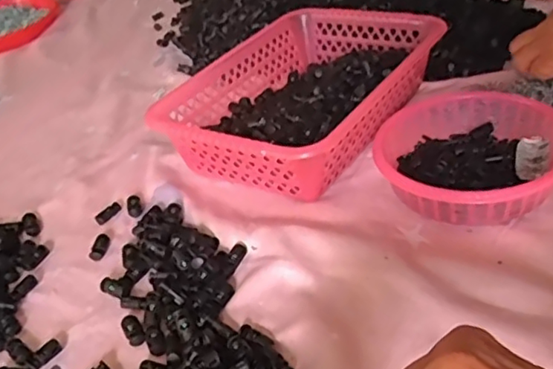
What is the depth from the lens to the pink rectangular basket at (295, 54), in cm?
64.9
